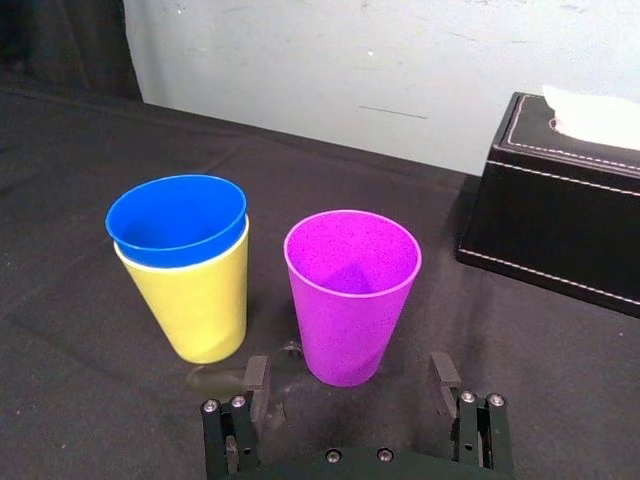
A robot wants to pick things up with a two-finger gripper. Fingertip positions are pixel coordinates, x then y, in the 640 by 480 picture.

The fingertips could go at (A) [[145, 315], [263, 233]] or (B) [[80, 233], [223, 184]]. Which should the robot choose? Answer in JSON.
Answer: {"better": "A", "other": "misses"}

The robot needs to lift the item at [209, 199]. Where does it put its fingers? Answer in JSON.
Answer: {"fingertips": [[100, 277], [269, 237]]}

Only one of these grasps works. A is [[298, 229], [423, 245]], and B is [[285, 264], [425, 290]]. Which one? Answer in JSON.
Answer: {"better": "B", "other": "slips"}

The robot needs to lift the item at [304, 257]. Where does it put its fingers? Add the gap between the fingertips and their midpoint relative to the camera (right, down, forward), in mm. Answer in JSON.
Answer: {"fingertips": [[277, 264], [433, 299]], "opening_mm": 84, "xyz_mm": [15, 18, 207]}

